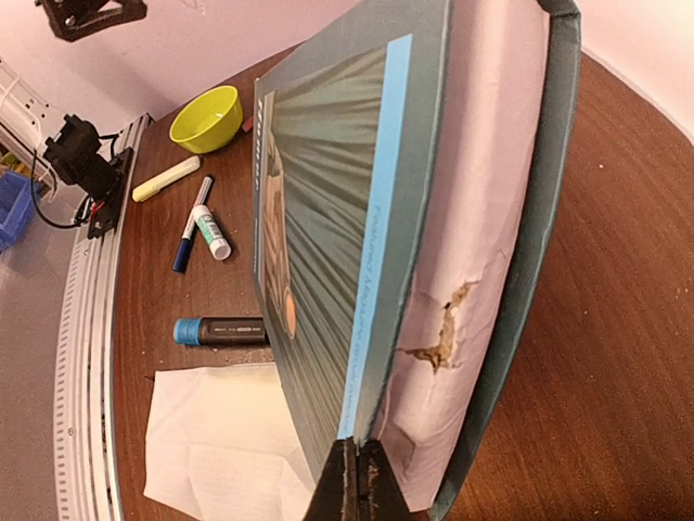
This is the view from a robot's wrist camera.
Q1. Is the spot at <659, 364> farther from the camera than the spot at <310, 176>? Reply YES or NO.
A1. YES

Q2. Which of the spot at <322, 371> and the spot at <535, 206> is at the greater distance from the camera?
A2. the spot at <322, 371>

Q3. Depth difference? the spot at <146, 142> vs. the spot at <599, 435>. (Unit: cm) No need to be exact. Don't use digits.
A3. forty centimetres

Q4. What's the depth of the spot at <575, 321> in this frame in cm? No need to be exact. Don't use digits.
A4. twenty-four centimetres

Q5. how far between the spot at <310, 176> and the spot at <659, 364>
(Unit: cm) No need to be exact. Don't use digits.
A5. twenty-eight centimetres

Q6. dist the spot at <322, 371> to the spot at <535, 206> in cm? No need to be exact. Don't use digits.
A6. eight centimetres

